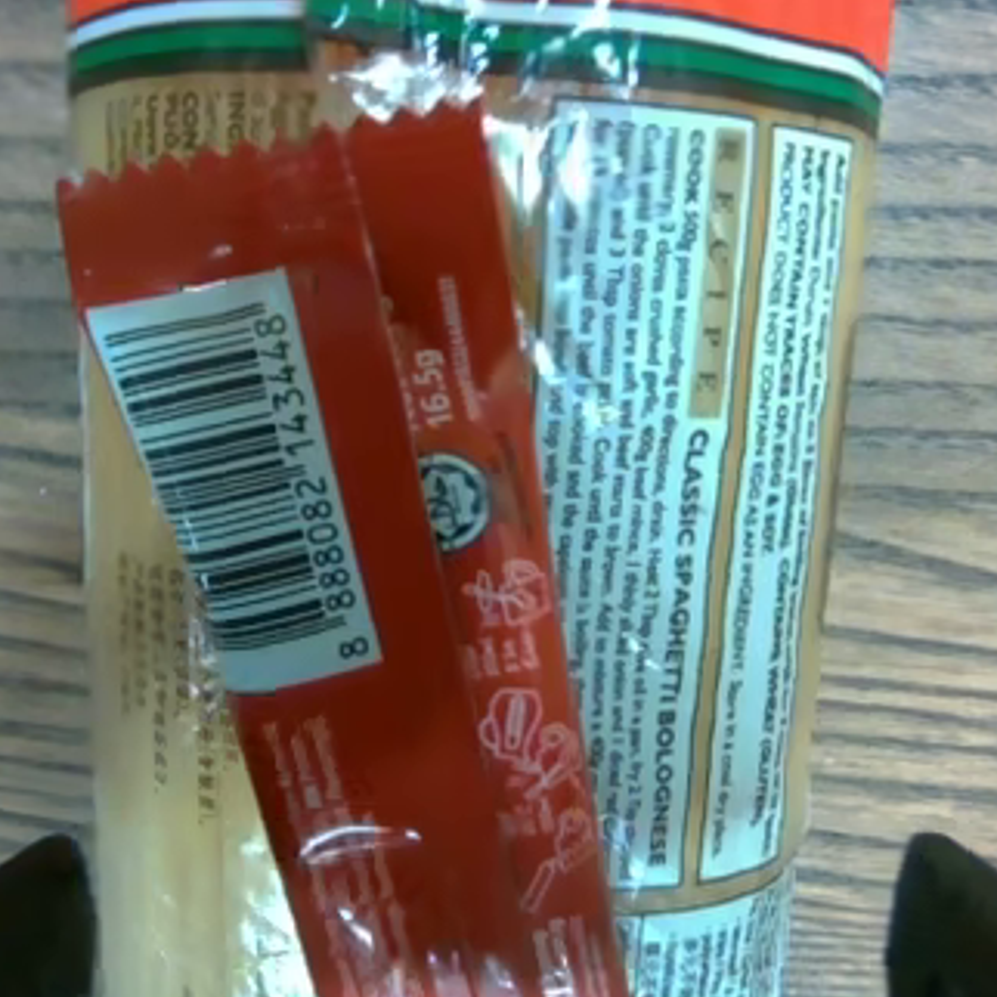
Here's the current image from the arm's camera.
Input: how much sideways and how much vertical for the gripper to target the barcode at x=212, y=478
Don't use digits.
Output: Twenty-one millimetres to the left, thirty-nine millimetres up.
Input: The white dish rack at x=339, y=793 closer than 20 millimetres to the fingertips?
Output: Not in frame.
